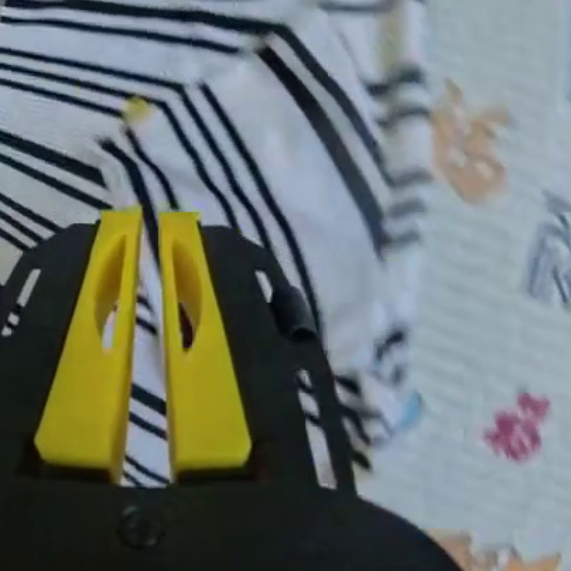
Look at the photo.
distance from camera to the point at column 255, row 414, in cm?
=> 7.1 cm
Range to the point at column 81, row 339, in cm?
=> 7.1 cm
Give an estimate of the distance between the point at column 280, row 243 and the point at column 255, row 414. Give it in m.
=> 0.182 m
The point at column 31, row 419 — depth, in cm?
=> 5.7 cm
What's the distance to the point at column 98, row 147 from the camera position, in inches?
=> 10.4 in
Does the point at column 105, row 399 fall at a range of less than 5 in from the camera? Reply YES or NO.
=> YES
